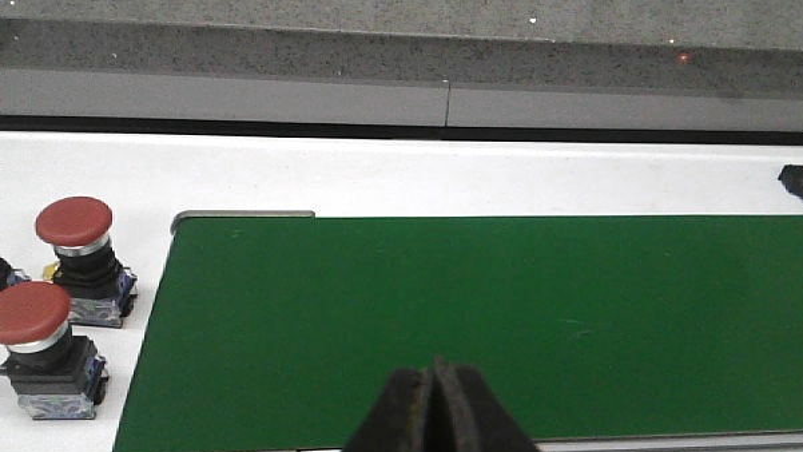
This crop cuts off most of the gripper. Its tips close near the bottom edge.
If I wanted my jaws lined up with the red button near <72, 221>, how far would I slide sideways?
7 inches to the left
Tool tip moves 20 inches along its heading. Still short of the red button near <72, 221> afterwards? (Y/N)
N
